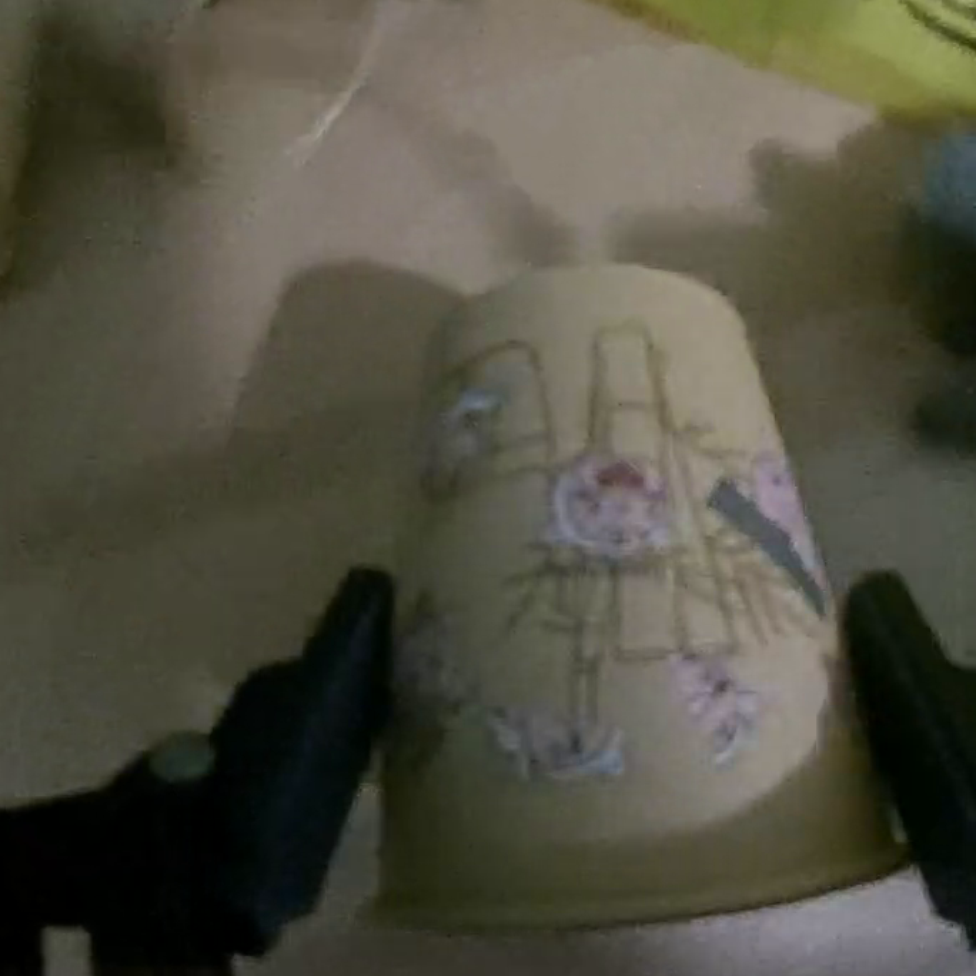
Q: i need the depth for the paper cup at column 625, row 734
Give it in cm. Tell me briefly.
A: Roughly 7.8 cm from the viewpoint.
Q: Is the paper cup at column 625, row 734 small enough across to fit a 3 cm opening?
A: No
